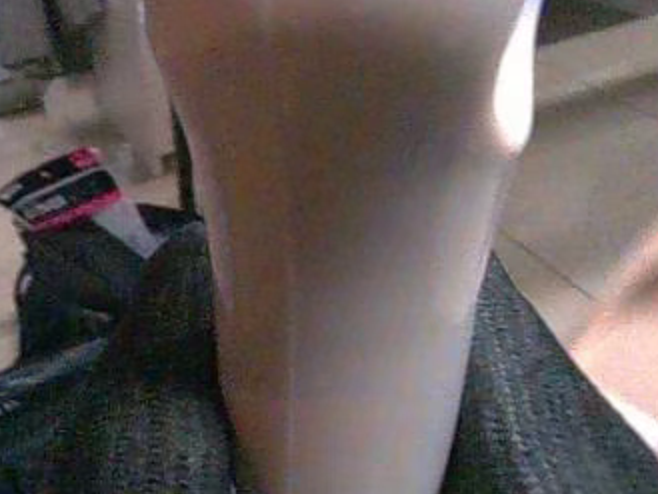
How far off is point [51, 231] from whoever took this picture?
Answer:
Approx. 34.3 in.
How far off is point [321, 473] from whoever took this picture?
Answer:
Approx. 2.5 in.
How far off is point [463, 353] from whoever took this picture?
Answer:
Approx. 2.5 in.
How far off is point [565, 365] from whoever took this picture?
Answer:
Approx. 2.7 in.
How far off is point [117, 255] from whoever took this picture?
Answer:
Approx. 33.5 in.
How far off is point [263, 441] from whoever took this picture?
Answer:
Approx. 2.5 in.
